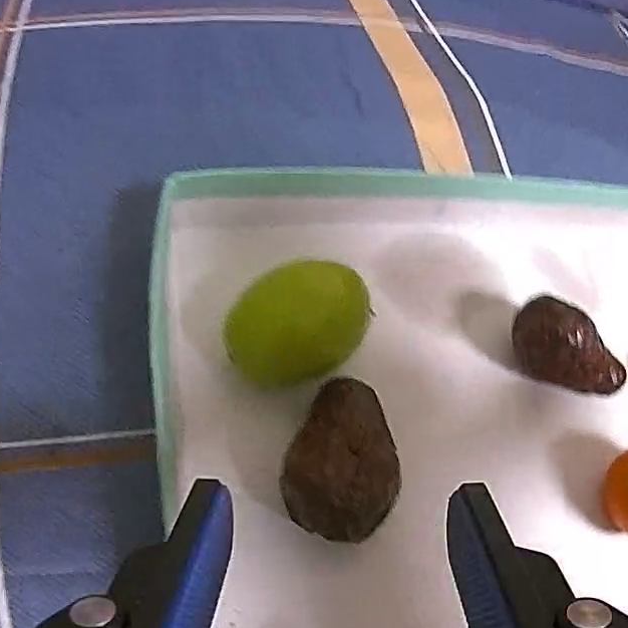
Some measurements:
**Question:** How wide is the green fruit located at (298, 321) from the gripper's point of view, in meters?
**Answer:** 0.05 meters.

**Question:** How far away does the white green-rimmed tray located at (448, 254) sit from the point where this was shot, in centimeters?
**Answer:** 26 centimeters.

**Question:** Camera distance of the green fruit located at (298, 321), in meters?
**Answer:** 0.19 meters.

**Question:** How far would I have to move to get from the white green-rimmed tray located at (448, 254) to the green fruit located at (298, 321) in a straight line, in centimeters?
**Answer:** 10 centimeters.

